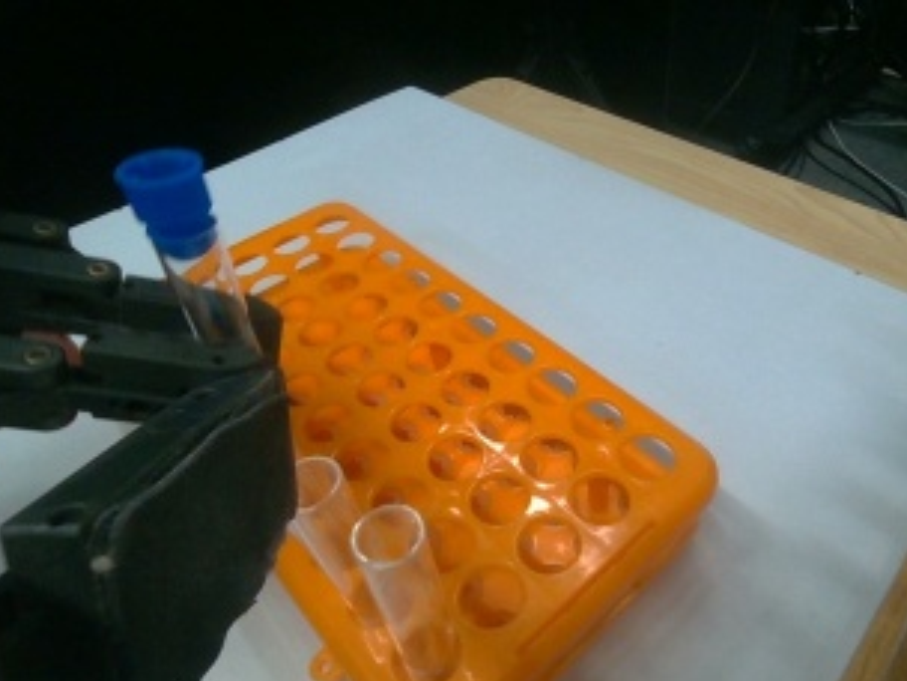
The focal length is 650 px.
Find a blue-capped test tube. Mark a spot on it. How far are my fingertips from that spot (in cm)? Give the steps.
Where the fingertips would meet: at (593, 407), depth ≈ 11.2 cm
Blue-capped test tube: at (159, 177), depth ≈ 13.0 cm
Ahead = object depth - fingertip depth = 13.0 - 11.2 = 1.8 cm
Right of the fingertips ≈ -8.6 cm
Down from the fingertips ≈ -4.5 cm
Straight-line distance = √(ahead² + right² + down²) = √(1.8² + (-8.6)² + (-4.5)²) = 9.9 cm
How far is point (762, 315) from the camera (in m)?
0.32
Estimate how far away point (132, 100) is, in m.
0.84
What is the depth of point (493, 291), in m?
0.35
